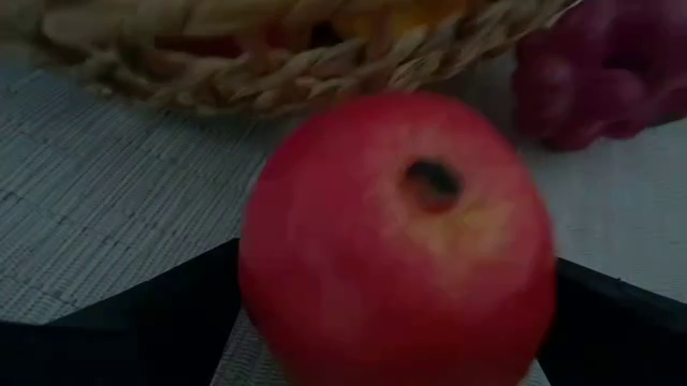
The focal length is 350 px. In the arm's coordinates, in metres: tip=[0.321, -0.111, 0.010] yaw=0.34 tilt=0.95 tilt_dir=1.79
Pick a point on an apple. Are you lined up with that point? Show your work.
Apple: pixel (397, 241)
Where the gripper would land if lowered straight down: (378, 257)
Error right in the picture: about -0.008 m (measured in the arm's xy plane; from this camera angle, the point appears right of the landing spot)
Error up in the picture: about -0.017 m (measured in the arm's xy plane; from this camera angle, the point appears above the landing spot)
Picture right, in the arm's axes = (cos(yaw), sin(yaw)) = (cos(0.34), sin(0.34)) = (0.943, 0.333)
Picture up, in the arm's axes = (-sin(yaw), cos(yaw)) = (-0.333, 0.943)
Move = error right * picture right + error up * picture up = -0.008 * (0.943, 0.333) + (-0.017) * (-0.333, 0.943) = (-0.002, -0.019) m
New position = tip + move = (0.321, -0.111) + (-0.002, -0.019) = (0.319, -0.130) m
Distance to move = sqrt((-0.002)^2 + (-0.019)^2) = 0.019 m
Lined up (within 0.02 m)? 0.019 < 0.02, so yes
